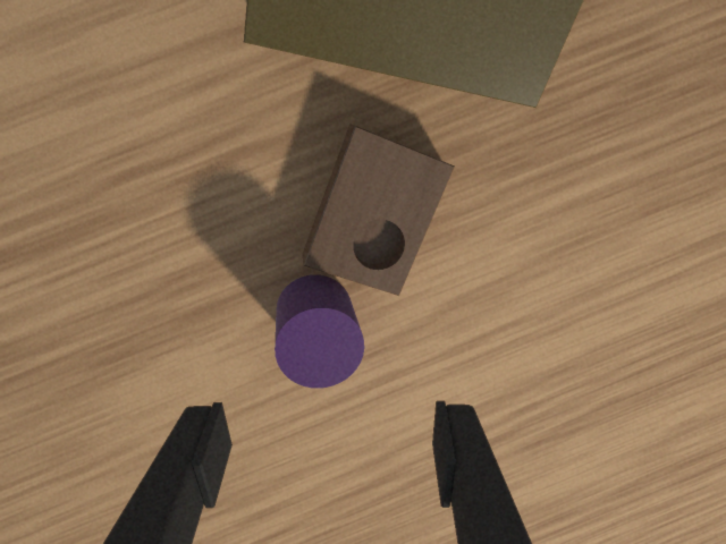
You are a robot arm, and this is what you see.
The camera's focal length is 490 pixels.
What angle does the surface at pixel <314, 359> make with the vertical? 90°
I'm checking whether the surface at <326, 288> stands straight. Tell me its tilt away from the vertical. 0°
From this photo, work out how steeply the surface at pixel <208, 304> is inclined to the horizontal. 0°
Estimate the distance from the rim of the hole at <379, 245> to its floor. 0.3 inches
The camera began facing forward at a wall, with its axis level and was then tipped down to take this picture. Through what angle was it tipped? 69°
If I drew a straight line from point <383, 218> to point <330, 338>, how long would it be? 2.1 inches
